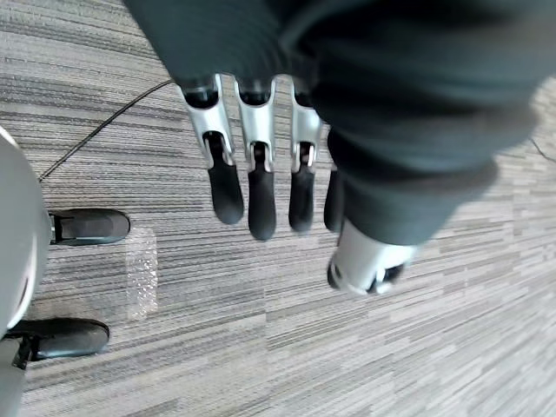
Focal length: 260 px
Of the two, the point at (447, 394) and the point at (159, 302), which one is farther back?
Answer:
point at (447, 394)
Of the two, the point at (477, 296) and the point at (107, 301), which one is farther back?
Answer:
point at (477, 296)
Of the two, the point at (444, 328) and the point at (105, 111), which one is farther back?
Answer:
point at (444, 328)
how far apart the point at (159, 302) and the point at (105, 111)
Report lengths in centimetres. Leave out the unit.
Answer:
39.7
